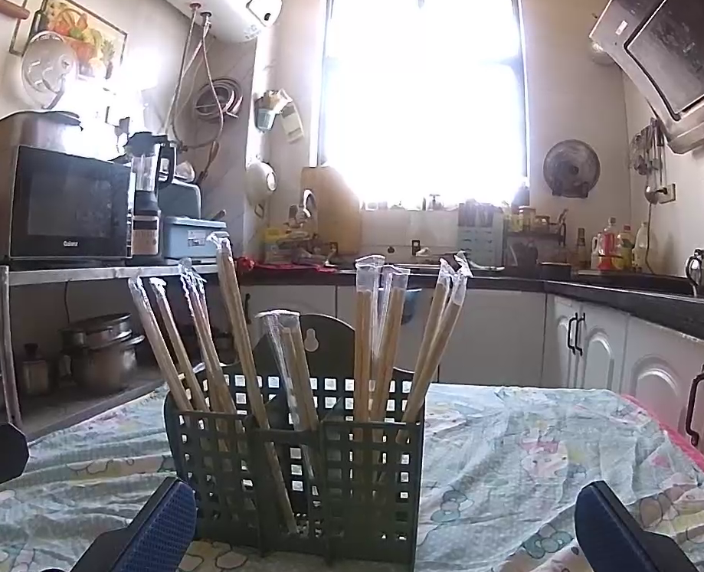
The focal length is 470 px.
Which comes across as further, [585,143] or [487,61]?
[487,61]

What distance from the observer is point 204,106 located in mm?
2081

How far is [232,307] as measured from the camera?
28.7 cm

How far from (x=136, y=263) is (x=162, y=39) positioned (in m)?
1.207

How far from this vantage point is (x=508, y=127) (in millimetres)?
2346

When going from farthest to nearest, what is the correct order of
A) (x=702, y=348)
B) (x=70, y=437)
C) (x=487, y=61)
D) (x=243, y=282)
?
(x=487, y=61)
(x=243, y=282)
(x=702, y=348)
(x=70, y=437)

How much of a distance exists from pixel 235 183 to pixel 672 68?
1.930 meters

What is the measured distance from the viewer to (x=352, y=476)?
0.918 ft

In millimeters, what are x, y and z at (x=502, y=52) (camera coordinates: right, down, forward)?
(818, -1362, 2353)

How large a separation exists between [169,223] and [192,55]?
0.923 metres

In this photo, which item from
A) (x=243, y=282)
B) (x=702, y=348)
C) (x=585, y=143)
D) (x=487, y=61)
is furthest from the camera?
(x=487, y=61)

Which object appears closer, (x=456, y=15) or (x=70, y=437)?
(x=70, y=437)

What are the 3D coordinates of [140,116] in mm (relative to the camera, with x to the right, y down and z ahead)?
(-904, -753, 1786)

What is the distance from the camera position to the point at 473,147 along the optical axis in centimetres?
238.3

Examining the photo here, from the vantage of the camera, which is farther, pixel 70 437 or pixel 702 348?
pixel 702 348

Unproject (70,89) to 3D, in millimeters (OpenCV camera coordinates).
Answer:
(-928, -681, 1260)

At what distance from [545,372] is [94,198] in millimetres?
1626

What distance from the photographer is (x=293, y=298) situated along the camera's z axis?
6.244 feet

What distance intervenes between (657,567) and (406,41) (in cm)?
284.5

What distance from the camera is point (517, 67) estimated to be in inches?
91.83

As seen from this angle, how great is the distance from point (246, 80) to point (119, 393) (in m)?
1.662

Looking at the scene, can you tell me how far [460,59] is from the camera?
94.65 inches

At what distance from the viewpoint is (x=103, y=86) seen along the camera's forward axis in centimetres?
151.9
